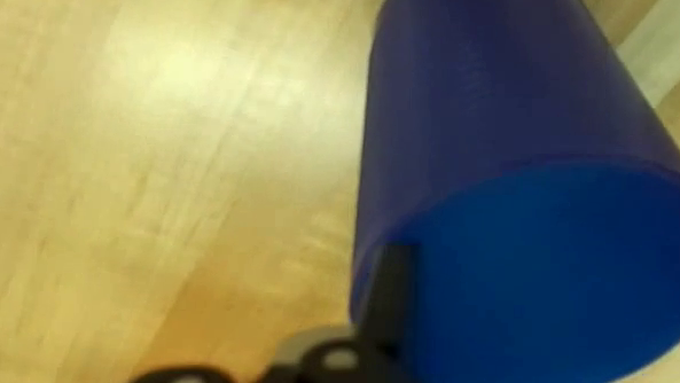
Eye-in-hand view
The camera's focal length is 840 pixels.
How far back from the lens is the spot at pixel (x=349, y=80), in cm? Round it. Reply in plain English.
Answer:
Along the camera's viewing axis, the spot at pixel (x=349, y=80) is 25 centimetres out.
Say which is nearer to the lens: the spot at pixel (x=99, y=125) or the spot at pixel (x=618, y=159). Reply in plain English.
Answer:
Depth-wise, of the spot at pixel (x=99, y=125) and the spot at pixel (x=618, y=159), the nearer is the spot at pixel (x=618, y=159).
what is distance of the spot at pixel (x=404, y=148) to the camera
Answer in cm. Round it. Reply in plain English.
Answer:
Measured from the camera, the spot at pixel (x=404, y=148) is 17 centimetres away.
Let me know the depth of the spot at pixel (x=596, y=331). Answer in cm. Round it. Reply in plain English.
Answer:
The depth at the spot at pixel (x=596, y=331) is 17 centimetres.
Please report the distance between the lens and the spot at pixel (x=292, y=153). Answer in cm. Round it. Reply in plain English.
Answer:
From the lens, the spot at pixel (x=292, y=153) is about 27 centimetres away.
